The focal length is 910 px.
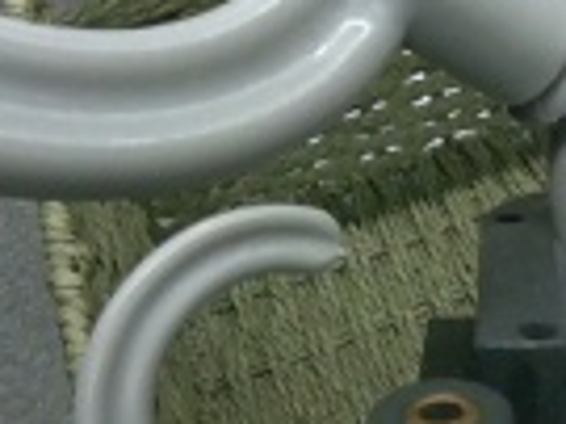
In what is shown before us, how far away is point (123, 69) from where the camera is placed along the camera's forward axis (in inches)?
2.78

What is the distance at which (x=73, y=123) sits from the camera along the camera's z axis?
0.228ft

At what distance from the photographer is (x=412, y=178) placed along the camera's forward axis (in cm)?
32.2

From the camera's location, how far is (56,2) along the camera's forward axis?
0.248 metres

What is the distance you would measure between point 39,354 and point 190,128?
1.131m

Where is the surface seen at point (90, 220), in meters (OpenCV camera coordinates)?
(-0.041, 0.002, 0.218)

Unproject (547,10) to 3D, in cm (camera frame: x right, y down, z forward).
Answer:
(2.5, -1.9, 8.3)

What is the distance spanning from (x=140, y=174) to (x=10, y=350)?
1.154m

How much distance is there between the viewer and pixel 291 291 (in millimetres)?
305

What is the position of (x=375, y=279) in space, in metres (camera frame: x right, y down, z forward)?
(0.031, 0.022, 0.302)

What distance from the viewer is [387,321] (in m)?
0.291

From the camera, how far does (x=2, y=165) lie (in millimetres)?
69

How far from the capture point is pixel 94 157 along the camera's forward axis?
0.070 meters

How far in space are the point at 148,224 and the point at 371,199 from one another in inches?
2.91

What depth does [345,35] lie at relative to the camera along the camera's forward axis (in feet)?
0.249
